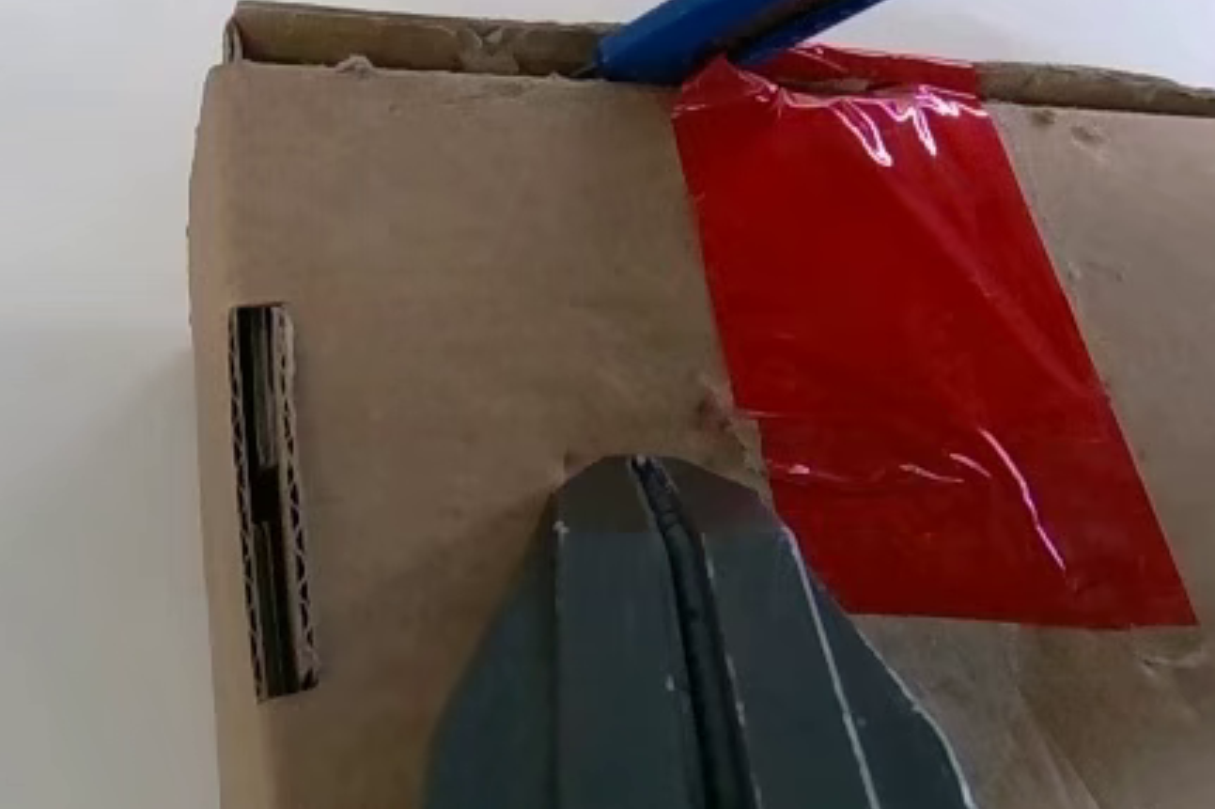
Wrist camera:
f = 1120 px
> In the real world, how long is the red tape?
2.6 inches
